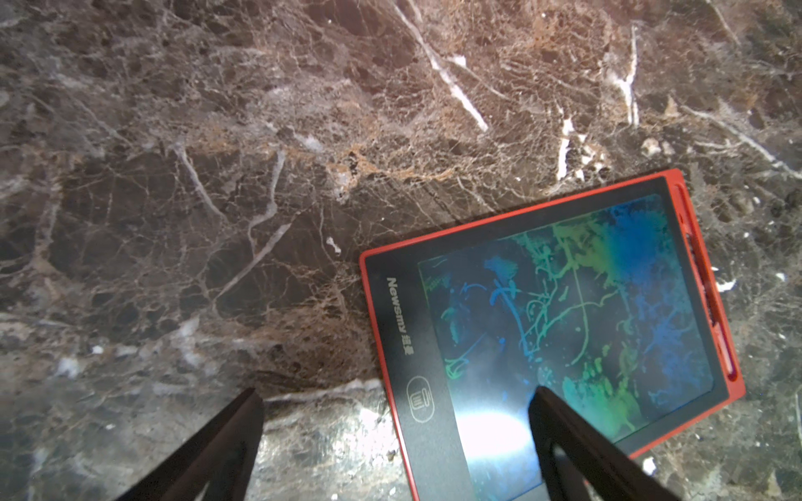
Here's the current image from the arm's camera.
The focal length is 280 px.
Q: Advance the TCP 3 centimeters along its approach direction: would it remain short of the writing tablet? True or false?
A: True
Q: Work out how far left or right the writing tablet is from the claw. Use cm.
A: From here, 9.5 centimeters to the right.
